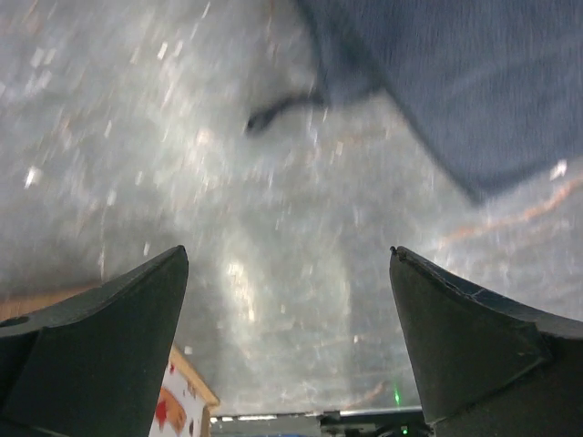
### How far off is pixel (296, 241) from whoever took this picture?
24.6 centimeters

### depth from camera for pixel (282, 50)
16.8 centimeters

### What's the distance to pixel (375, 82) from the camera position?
17.1 centimeters

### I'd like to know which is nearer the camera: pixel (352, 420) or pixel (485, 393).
pixel (485, 393)

